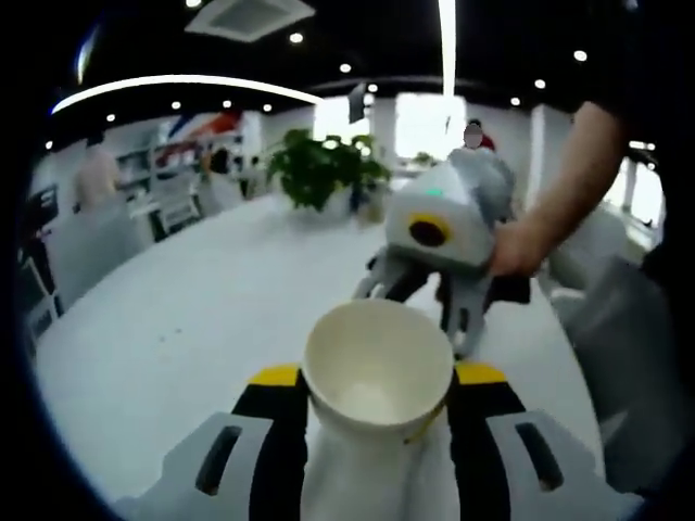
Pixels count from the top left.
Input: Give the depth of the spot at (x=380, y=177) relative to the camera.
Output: 2.2 ft
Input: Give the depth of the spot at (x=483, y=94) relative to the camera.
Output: 11.6 ft
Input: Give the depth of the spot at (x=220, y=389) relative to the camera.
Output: 0.6 ft
